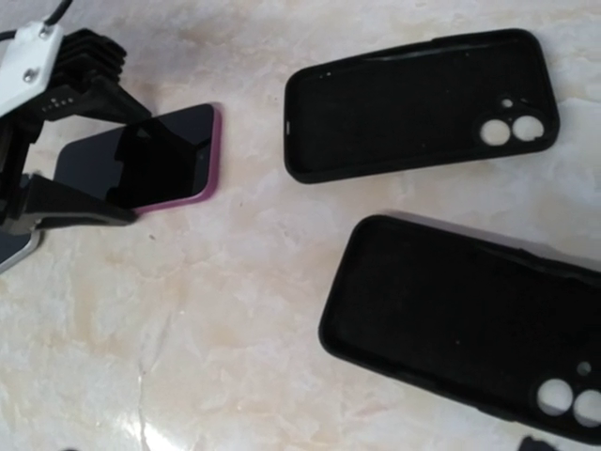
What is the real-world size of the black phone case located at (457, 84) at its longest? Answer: approximately 15.3 cm
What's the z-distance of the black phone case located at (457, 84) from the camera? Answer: approximately 25.7 cm
